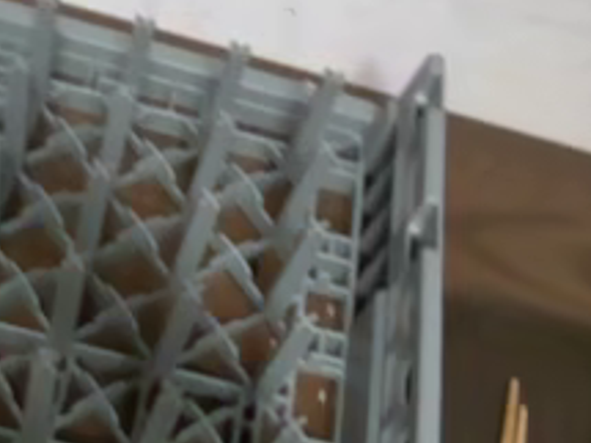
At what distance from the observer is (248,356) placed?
0.470 metres

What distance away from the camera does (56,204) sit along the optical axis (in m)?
0.485

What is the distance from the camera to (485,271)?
0.580 meters

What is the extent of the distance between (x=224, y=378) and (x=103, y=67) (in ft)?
0.715

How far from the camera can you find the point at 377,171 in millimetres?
554

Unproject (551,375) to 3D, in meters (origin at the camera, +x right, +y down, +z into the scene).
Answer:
(0.144, 0.090, 0.540)

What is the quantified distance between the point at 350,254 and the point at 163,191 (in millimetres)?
114

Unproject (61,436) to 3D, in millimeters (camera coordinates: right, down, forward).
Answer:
(-112, 103, 411)

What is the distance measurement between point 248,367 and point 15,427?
12.7 centimetres

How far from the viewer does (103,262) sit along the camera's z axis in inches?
18.74

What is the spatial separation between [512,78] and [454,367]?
214 mm

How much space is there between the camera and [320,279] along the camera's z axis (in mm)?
510

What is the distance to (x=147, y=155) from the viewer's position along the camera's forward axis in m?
0.530

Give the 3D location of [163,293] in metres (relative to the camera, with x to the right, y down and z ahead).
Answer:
(-0.071, 0.038, 0.471)

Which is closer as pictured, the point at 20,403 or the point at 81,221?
the point at 20,403

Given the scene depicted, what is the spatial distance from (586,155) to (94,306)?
15.04 inches

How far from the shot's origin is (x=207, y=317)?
46.6 cm

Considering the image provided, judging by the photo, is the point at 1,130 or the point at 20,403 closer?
the point at 20,403

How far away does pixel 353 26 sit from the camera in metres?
0.608

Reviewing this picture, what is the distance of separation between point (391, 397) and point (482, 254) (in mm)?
195
